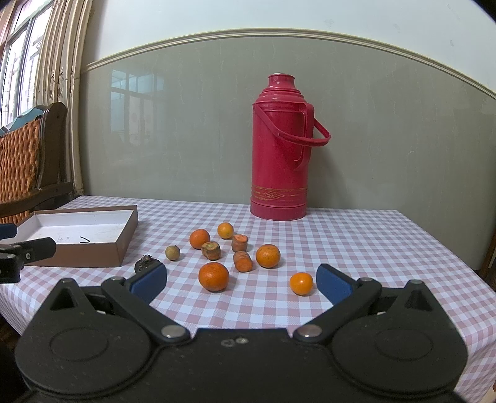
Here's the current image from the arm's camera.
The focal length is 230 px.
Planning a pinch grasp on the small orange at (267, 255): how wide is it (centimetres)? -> 3.8
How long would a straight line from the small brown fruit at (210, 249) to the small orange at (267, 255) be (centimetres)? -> 9.6
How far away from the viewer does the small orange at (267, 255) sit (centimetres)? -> 35.7
